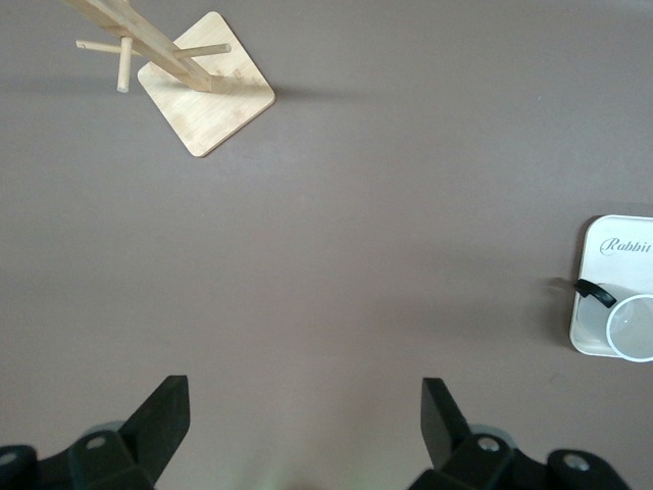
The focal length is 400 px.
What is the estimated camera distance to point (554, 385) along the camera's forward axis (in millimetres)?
638

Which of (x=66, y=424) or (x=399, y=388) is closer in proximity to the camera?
(x=399, y=388)

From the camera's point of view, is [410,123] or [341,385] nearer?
[410,123]

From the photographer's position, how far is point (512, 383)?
25.26 inches

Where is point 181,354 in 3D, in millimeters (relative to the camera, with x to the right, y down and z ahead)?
(-253, 179, 669)

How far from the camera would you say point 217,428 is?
0.682 meters

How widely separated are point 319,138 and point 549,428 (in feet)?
1.976

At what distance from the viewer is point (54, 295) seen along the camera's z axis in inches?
26.37

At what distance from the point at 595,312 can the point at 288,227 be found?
18.92 inches

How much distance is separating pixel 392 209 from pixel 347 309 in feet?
0.576

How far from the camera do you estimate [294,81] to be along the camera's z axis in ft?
1.972

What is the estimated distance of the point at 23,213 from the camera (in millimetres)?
655

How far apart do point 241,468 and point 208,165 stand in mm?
521

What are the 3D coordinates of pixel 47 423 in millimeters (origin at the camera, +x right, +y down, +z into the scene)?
(-504, 310, 701)

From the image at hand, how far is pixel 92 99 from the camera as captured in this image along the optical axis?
62.5cm

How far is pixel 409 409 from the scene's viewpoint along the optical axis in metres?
0.657

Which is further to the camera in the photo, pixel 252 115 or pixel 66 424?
pixel 66 424
